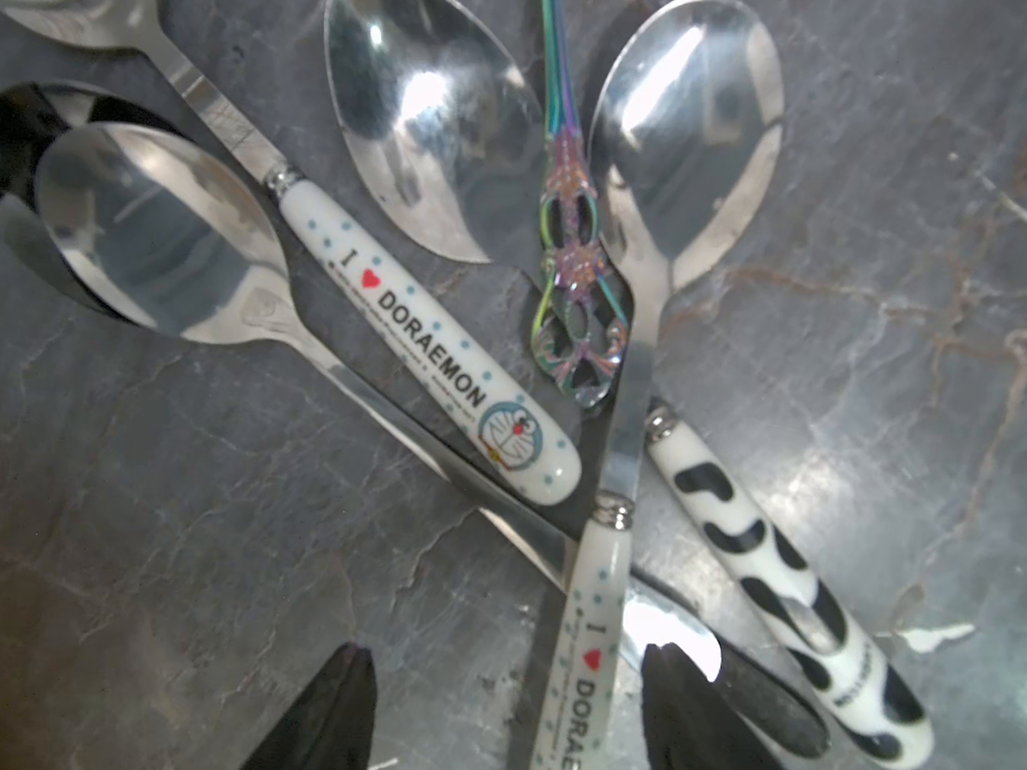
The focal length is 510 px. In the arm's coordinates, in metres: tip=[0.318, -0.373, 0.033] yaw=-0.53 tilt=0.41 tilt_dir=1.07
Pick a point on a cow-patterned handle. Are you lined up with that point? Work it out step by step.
Cow-patterned handle: pixel (786, 592)
Going straight down, the gripper lands at: (508, 597)
Gap right in the image ≈ 0.058 m
Gap up in the image ≈ 0.007 m
Image right, in the arm's axes = (cos(yaw), sin(yaw)) = (cos(-0.53), sin(-0.53)) = (0.863, -0.506)
Image up, in the arm's axes = (-sin(yaw), cos(yaw)) = (0.506, 0.863)
Move = gap right * image right + gap up * image up = 0.058 * (0.863, -0.506) + 0.007 * (0.506, 0.863) = (0.054, -0.023) m
New position = tip + move = (0.318, -0.373) + (0.054, -0.023) = (0.372, -0.396) m
Length of the move = sqrt(0.054^2 + (-0.023)^2) = 0.059 m
Lined up (within 0.02 m)? 0.059 >= 0.02, so no
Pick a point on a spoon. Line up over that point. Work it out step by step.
Spoon: pixel (580, 674)
Going straight down, the gripper lands at: (508, 597)
Gap right in the image ≈ 0.015 m
Gap up in the image ≈ -0.008 m
Image right, in the arm's axes = (cos(yaw), sin(yaw)) = (cos(-0.53), sin(-0.53)) = (0.863, -0.506)
Image up, in the arm's axes = (-sin(yaw), cos(yaw)) = (0.506, 0.863)
Move = gap right * image right + gap up * image up = 0.015 * (0.863, -0.506) + (-0.008) * (0.506, 0.863) = (0.009, -0.014) m
New position = tip + move = (0.318, -0.373) + (0.009, -0.014) = (0.327, -0.387) m
Length of the move = sqrt(0.009^2 + (-0.014)^2) = 0.017 m
Already lined up (within 0.02 m)? 0.017 < 0.02, so yes
